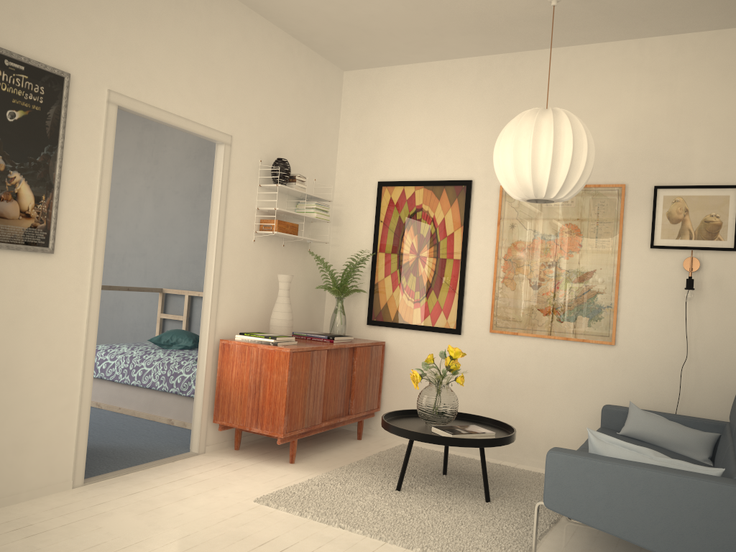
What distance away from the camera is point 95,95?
3.20 metres

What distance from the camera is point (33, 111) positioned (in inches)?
114

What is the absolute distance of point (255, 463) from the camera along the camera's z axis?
3910 millimetres

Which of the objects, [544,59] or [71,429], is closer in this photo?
[71,429]

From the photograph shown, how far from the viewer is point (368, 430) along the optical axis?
495cm

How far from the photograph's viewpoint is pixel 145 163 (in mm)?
6312

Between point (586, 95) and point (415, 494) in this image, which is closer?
point (415, 494)

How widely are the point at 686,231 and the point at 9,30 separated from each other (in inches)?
151

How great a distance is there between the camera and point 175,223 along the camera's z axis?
239 inches

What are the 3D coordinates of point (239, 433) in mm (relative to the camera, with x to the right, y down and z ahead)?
(-838, 1062, 4165)

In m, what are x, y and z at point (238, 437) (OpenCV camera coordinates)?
(-0.84, 1.09, 4.17)

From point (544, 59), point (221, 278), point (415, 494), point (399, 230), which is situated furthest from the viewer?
point (399, 230)

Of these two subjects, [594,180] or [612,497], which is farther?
[594,180]

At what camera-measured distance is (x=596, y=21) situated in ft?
13.1

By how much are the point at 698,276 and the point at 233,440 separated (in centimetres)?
316

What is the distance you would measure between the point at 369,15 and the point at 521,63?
1.17m

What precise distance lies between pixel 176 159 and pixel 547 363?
12.9 feet

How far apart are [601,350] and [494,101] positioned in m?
1.91

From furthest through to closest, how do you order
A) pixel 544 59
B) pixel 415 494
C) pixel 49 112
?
1. pixel 544 59
2. pixel 415 494
3. pixel 49 112

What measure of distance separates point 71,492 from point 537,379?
2.92 meters

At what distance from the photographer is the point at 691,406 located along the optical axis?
391cm

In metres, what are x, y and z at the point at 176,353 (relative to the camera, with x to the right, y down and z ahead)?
(-1.49, 0.64, 4.95)

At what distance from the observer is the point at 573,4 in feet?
12.4
